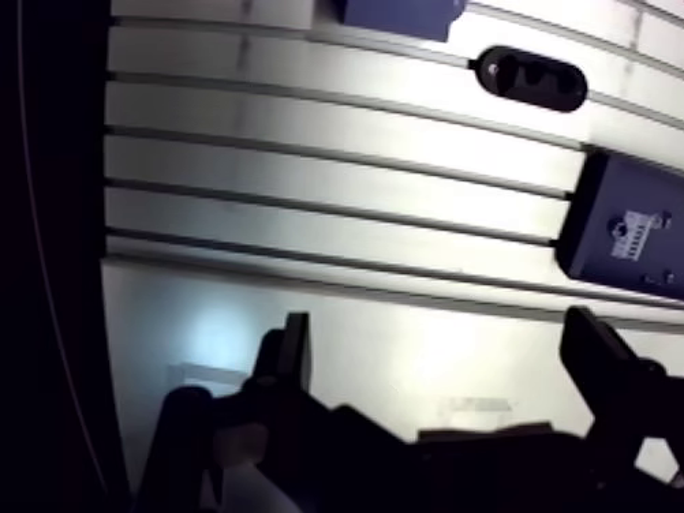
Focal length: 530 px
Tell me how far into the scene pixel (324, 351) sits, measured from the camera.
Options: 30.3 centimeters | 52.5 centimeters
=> 52.5 centimeters
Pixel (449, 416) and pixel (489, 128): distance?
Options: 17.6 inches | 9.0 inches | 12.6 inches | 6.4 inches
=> 12.6 inches
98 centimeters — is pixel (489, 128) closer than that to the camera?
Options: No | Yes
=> Yes
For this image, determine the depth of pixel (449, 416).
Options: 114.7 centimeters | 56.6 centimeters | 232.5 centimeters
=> 56.6 centimeters
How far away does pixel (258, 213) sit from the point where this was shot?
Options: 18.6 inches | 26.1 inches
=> 18.6 inches
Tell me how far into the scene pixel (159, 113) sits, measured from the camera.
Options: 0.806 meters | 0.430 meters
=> 0.430 meters
